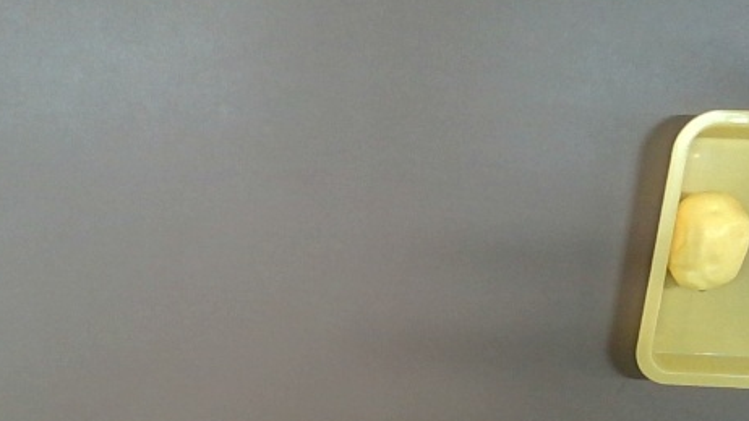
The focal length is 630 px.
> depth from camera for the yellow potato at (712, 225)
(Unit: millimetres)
~554 millimetres
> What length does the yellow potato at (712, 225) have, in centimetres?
~8.8 centimetres
